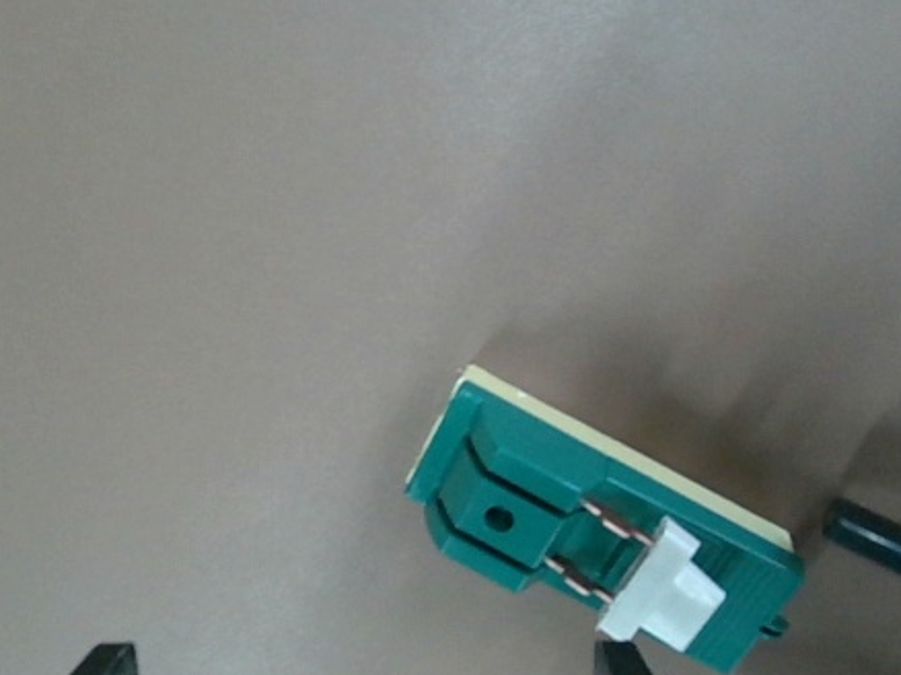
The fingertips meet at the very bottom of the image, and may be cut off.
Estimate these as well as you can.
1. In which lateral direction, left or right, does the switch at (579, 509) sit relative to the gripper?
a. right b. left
a
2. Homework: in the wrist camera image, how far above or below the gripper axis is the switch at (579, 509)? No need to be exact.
up by 14 millimeters
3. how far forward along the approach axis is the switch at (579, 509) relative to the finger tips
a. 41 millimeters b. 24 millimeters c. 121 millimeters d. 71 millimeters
d
